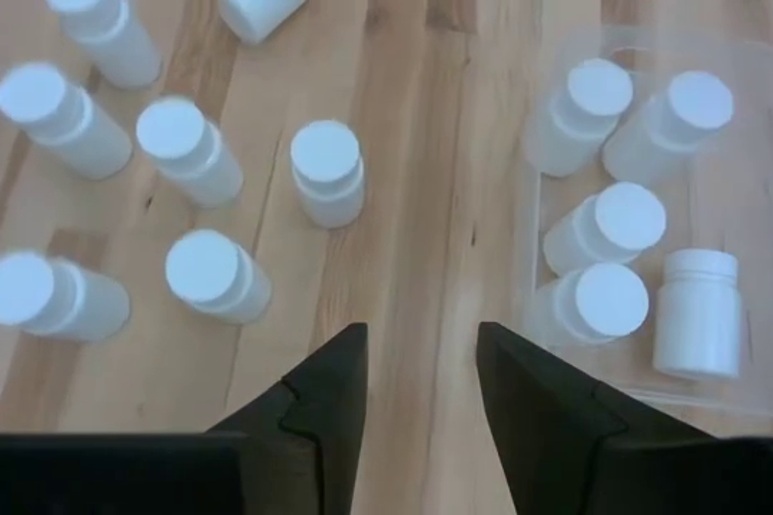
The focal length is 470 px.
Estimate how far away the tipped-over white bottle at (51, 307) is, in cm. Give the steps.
True span ≈ 3.9 cm
Endpoints: (45, 335), (64, 259)
Span in pixels = √((64 - 45)² + (335 - 259)²) = 78 px
Distance from the camera = focal length · true span / span in pixels = 470 · 3.9 / 78 = 23.5 cm
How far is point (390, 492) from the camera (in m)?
0.265
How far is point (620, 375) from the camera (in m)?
0.284
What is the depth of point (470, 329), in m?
0.289
